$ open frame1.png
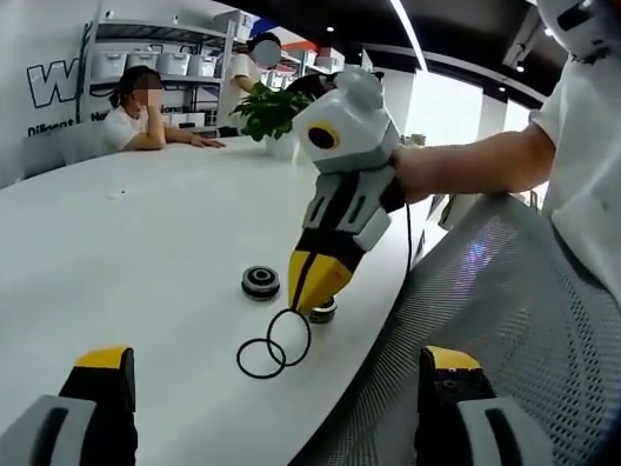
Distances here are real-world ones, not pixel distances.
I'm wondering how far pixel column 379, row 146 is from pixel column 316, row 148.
approximately 5cm
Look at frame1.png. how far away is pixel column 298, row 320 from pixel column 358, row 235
approximately 12cm
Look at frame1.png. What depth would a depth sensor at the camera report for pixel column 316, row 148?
approximately 20cm
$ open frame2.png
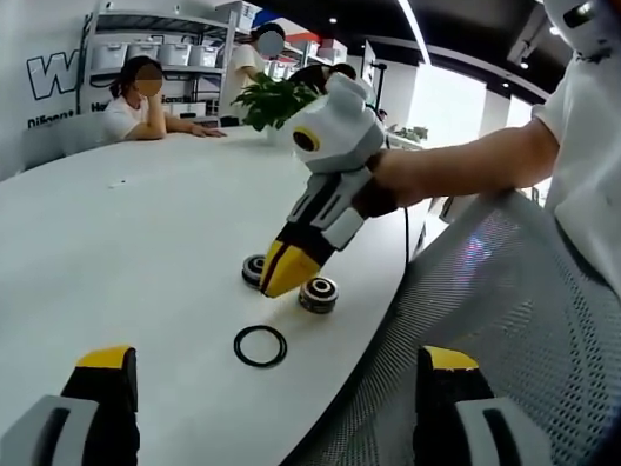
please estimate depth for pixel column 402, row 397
approximately 16cm
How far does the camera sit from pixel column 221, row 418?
approximately 13cm
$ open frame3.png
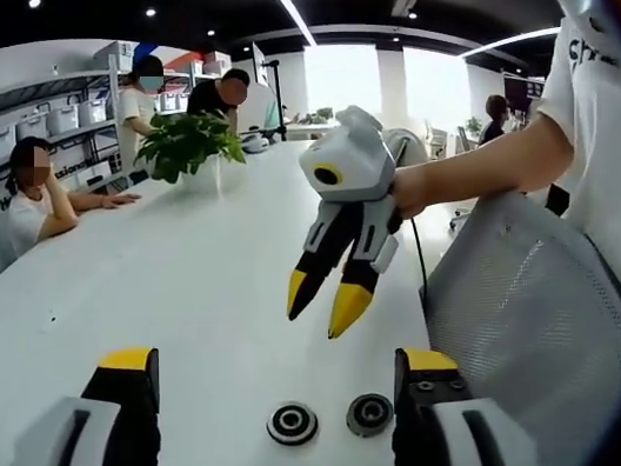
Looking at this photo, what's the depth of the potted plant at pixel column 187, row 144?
approximately 67cm
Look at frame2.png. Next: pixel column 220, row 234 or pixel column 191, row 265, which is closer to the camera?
pixel column 191, row 265
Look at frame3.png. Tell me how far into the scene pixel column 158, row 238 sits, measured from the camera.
approximately 51cm
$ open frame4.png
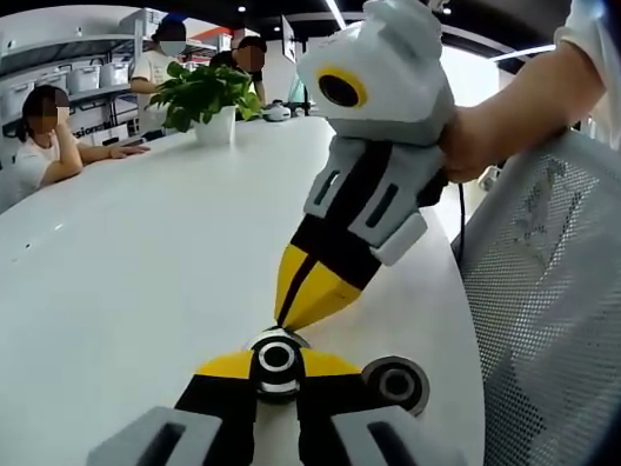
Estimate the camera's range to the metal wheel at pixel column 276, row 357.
approximately 11cm
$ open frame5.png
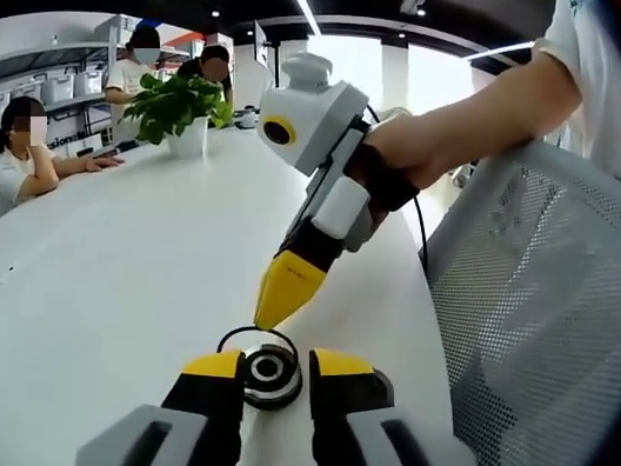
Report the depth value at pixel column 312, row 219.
approximately 14cm
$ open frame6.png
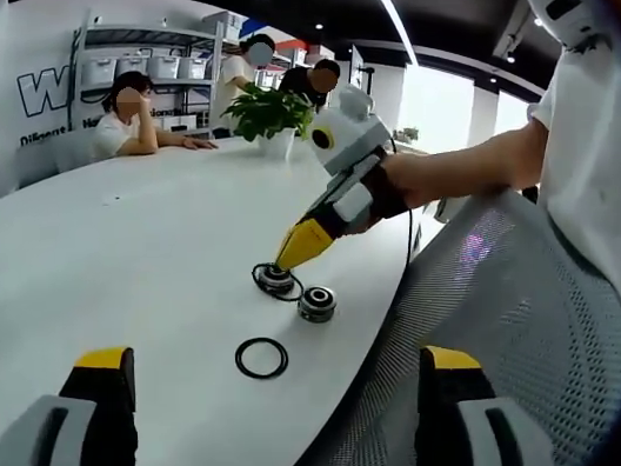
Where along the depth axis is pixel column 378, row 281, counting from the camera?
approximately 33cm
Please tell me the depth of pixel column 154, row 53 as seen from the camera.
approximately 184cm
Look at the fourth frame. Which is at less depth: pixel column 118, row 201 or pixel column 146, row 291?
pixel column 146, row 291
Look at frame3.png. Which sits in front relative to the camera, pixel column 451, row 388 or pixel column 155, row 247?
pixel column 451, row 388
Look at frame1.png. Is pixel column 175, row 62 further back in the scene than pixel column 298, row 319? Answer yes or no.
yes
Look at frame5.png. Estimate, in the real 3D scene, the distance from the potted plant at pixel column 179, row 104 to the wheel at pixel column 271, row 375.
approximately 75cm
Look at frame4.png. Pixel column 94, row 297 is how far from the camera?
approximately 16cm
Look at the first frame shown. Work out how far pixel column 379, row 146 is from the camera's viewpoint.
approximately 18cm
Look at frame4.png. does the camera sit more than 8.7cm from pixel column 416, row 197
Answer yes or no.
yes
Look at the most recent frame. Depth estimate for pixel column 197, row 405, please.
approximately 14cm
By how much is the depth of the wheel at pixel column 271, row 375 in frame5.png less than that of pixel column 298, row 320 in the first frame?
12cm
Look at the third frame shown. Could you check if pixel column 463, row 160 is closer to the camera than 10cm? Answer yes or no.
no
